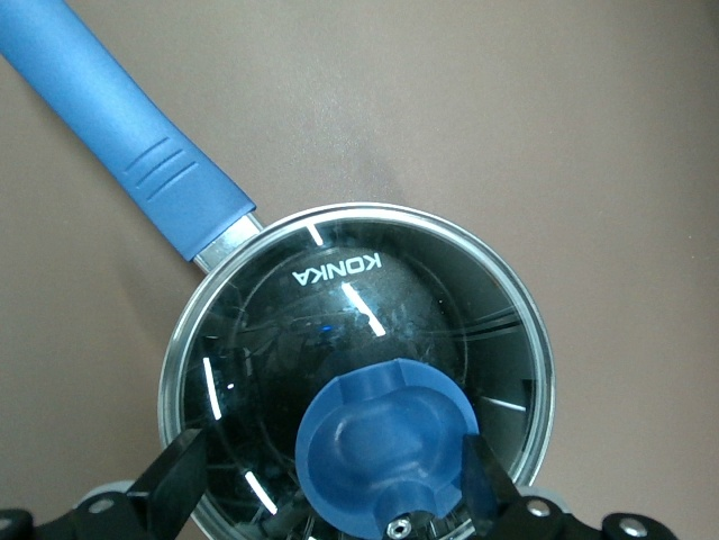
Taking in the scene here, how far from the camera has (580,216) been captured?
28.8cm

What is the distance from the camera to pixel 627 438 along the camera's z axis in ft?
0.970

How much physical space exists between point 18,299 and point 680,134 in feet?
1.418

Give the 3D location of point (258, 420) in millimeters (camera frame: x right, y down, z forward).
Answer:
(-45, 63, 189)

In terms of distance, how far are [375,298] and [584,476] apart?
21.9 cm

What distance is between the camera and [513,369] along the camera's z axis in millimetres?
201

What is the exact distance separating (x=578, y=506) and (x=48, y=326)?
35.5cm

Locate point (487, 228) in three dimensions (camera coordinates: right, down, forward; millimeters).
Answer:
(80, -30, 280)

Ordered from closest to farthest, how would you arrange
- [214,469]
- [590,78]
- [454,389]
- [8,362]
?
[454,389] < [214,469] < [8,362] < [590,78]

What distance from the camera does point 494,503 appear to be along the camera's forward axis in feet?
0.373

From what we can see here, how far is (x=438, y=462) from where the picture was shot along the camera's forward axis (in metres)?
0.146

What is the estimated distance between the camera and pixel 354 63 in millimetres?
268

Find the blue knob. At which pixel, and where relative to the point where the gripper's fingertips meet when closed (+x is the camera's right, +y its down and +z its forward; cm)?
[388, 444], offset (1.9, -0.6, -2.1)

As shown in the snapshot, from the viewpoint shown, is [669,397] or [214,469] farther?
[669,397]

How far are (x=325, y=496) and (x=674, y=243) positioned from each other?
29.0cm

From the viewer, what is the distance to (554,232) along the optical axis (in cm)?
28.6

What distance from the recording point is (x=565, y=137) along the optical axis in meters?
0.285

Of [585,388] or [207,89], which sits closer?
[207,89]
